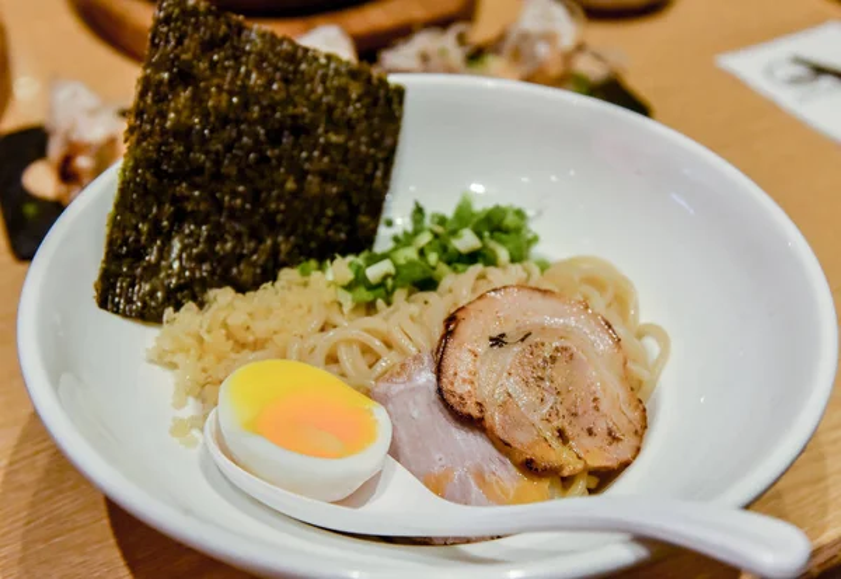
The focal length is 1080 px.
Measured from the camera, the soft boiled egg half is 32 centimeters away.
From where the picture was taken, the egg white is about 30 centimeters away.
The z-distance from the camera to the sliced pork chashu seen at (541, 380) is 34 centimeters.
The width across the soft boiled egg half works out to 4 centimeters.
